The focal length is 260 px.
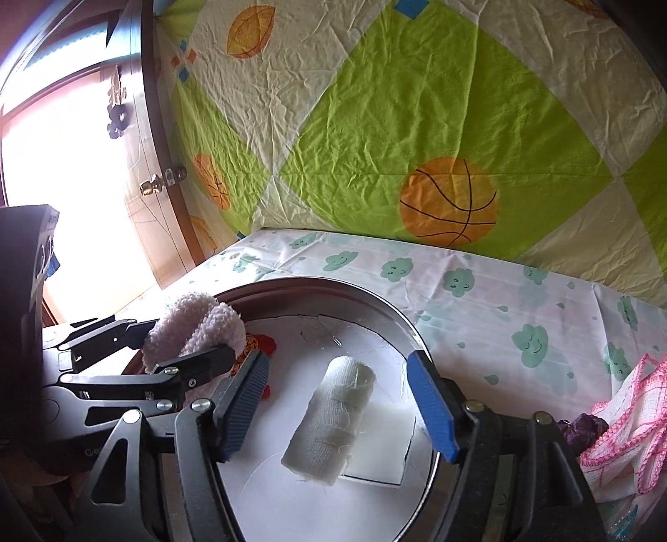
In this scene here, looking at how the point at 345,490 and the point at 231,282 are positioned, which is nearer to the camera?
the point at 345,490

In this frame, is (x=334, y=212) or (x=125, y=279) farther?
(x=125, y=279)

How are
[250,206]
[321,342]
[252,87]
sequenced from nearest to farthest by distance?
[321,342] < [252,87] < [250,206]

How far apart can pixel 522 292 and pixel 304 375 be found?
0.282 m

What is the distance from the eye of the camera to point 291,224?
53.3 cm

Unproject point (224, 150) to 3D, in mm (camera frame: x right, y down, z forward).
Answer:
(-252, -307, 477)

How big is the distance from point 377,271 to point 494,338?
0.191m

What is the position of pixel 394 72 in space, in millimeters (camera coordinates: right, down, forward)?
(74, -273, 234)

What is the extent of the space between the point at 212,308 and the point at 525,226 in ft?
1.231

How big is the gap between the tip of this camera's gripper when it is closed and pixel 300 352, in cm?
12.6

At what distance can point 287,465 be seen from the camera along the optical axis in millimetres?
108

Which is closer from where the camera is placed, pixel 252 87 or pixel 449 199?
pixel 449 199

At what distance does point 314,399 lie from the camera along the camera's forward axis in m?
0.137

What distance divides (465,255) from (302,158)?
1.012ft

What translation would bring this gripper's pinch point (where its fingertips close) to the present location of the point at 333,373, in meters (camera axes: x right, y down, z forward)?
(-0.003, 0.015, 0.017)

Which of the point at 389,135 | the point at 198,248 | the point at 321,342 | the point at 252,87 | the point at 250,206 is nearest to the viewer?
the point at 321,342

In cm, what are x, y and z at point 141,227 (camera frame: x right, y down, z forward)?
(-92.5, -28.5, 93.1)

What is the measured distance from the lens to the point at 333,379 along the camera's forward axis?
0.142m

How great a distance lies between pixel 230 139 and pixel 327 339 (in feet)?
1.545

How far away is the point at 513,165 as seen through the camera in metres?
0.231

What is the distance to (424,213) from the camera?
0.347 meters

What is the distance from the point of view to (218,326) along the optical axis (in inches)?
5.82

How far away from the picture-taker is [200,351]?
5.01 inches

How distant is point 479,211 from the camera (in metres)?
0.299

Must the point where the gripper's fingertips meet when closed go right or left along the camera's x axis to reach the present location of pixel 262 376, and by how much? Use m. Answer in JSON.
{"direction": "left", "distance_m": 0.036}

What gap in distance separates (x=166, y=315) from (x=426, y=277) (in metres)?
0.301

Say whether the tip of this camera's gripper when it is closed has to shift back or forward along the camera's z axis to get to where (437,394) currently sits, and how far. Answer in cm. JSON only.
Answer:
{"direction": "back", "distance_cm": 4.6}
